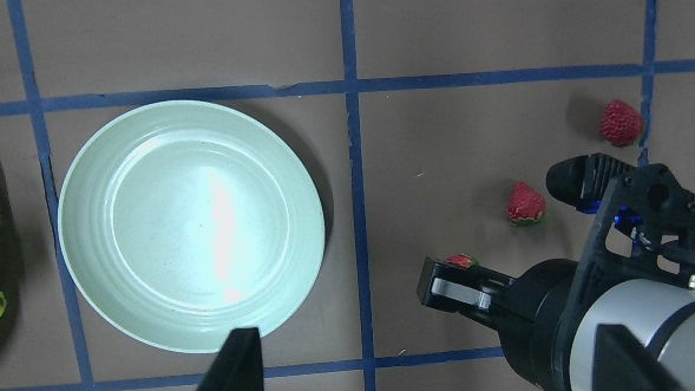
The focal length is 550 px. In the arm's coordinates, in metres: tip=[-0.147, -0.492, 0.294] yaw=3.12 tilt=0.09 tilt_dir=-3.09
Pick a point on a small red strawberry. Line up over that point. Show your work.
Small red strawberry: pixel (622, 125)
Spot straight below the gripper: (375, 180)
Gap right in the picture: about 0.189 m
Gap up in the picture: about 0.040 m
Picture right, in the arm's axes = (cos(yaw), sin(yaw)) = (cos(3.12), sin(3.12)) = (-1.000, 0.022)
Picture up, in the arm's axes = (-sin(yaw), cos(yaw)) = (-0.022, -1.000)
Move = gap right * picture right + gap up * picture up = 0.189 * (-1.000, 0.022) + 0.040 * (-0.022, -1.000) = (-0.190, -0.036) m
New position = tip + move = (-0.147, -0.492) + (-0.190, -0.036) = (-0.337, -0.528) m
Length of the move = sqrt((-0.190)^2 + (-0.036)^2) = 0.193 m
Lined up before the move (within 0.02 m)? 0.193 >= 0.02, so no
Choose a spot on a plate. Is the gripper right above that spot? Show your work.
Plate: pixel (192, 226)
Spot straight below the gripper: (375, 180)
Gap right in the picture: about -0.147 m
Gap up in the picture: about -0.032 m
Picture right, in the arm's axes = (cos(yaw), sin(yaw)) = (cos(3.12), sin(3.12)) = (-1.000, 0.022)
Picture up, in the arm's axes = (-sin(yaw), cos(yaw)) = (-0.022, -1.000)
Move = gap right * picture right + gap up * picture up = -0.147 * (-1.000, 0.022) + (-0.032) * (-0.022, -1.000) = (0.148, 0.029) m
New position = tip + move = (-0.147, -0.492) + (0.148, 0.029) = (0.001, -0.463) m
Length of the move = sqrt(0.148^2 + 0.029^2) = 0.151 m
Lined up (within 0.02 m)? 0.151 >= 0.02, so no
